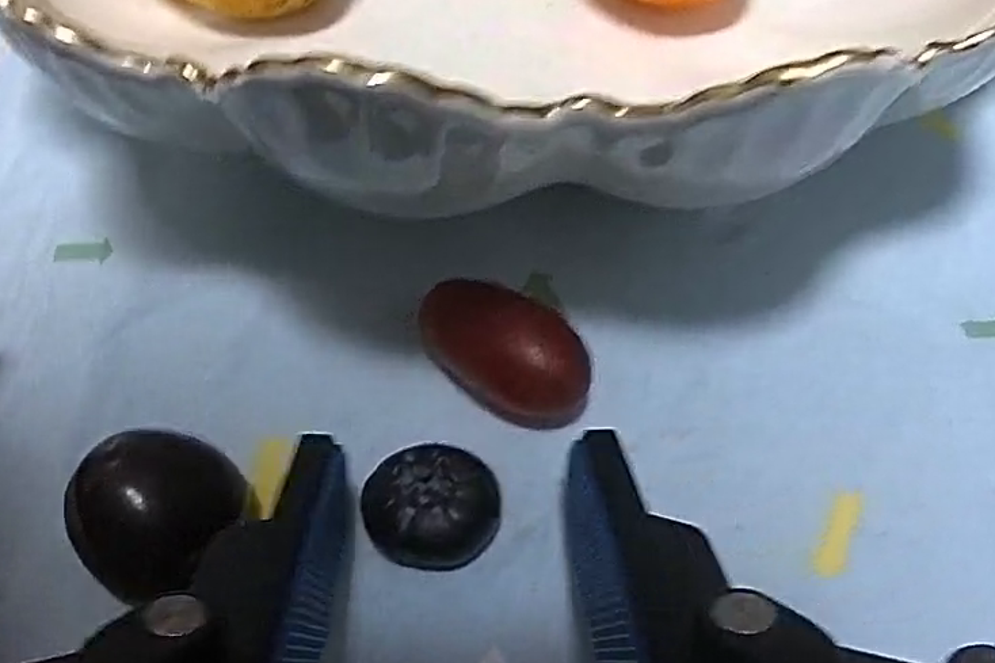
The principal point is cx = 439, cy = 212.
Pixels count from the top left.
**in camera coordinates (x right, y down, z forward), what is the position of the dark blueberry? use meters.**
(-0.003, 0.040, 0.122)

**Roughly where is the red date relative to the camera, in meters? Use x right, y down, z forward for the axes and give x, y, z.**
(0.009, 0.018, 0.137)

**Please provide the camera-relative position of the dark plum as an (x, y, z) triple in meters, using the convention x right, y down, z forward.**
(-0.045, 0.040, 0.113)

